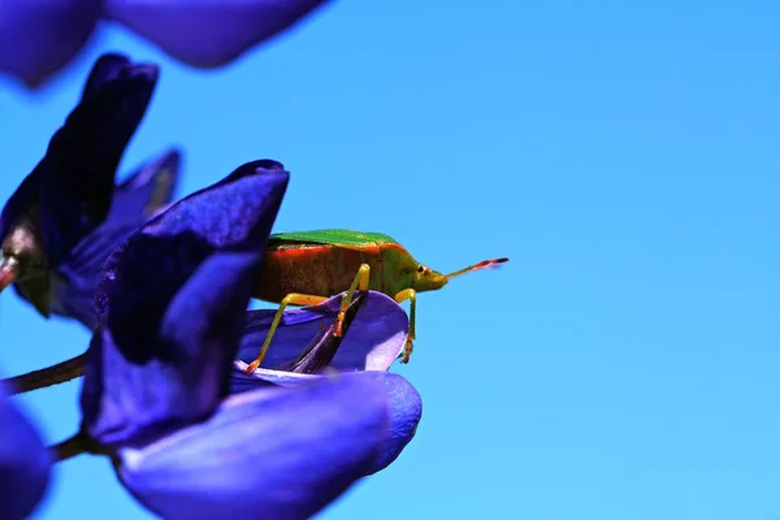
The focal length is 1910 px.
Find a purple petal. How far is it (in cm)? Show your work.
Pixel: (177, 307)
Endpoints: (107, 442), (255, 161)
Apparent size = sqrt((255 - 107)^2 + (442 - 161)^2) = 318 px
Real size: about 1.7 cm
Distance = focal length * real size / apparent size = 1910 * 1.7 / 318 = 10.2 cm
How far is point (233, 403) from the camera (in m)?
0.10
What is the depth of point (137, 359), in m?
0.10
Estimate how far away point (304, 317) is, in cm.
11.2
